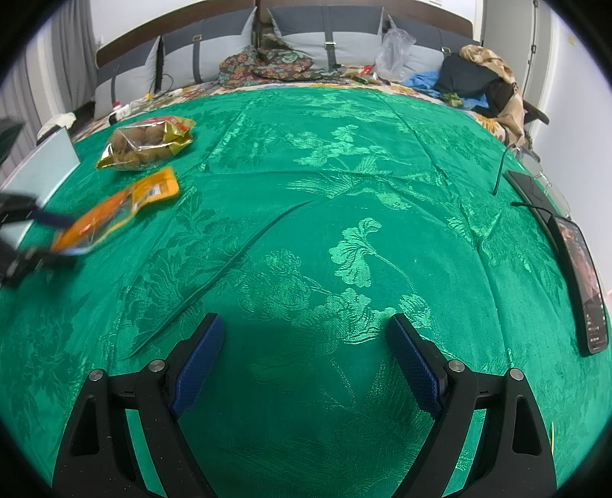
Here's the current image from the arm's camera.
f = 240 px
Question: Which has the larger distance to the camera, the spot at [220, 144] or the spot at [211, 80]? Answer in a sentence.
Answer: The spot at [211, 80] is deeper.

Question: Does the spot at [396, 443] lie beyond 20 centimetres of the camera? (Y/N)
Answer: N

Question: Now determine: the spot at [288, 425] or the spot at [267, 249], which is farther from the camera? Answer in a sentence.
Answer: My answer is the spot at [267, 249].

